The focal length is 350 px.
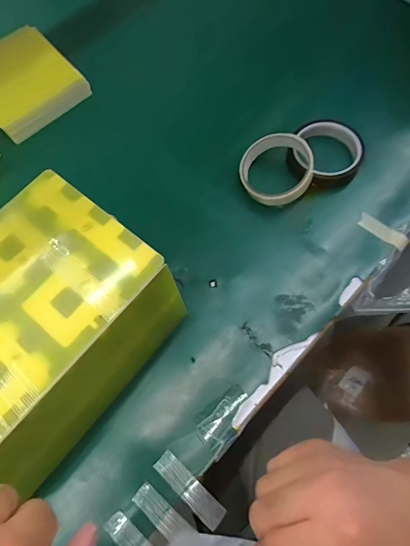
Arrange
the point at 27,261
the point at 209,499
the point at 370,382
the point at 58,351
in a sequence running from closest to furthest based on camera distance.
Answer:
the point at 58,351 → the point at 27,261 → the point at 209,499 → the point at 370,382

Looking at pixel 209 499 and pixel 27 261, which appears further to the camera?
pixel 209 499

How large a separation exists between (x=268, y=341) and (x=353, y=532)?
19.8 cm

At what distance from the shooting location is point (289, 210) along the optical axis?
1.405ft

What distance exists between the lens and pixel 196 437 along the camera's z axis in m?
0.348

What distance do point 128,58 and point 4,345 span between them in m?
0.628

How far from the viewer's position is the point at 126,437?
35.2cm

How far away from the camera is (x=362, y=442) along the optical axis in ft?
2.645

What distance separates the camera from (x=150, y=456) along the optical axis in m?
0.346

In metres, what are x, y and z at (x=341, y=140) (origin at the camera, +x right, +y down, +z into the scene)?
(0.172, -0.167, 0.442)

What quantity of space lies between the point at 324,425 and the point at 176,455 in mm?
343

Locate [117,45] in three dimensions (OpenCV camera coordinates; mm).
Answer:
(-164, -428, 659)

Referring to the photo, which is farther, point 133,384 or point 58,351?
point 133,384

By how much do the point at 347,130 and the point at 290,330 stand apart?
257mm

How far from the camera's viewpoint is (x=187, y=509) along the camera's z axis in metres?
0.323

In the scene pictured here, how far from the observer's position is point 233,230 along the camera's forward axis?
16.98 inches

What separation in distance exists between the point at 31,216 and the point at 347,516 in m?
0.297

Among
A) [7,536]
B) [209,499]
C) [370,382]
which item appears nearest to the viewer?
[7,536]

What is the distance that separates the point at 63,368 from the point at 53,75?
436mm

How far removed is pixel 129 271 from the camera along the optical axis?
26.2 cm

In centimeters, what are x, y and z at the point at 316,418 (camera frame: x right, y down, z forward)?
(18.7, 24.5, 59.0)

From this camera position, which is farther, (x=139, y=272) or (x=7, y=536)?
(x=139, y=272)

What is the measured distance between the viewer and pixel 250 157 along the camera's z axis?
43.3 cm
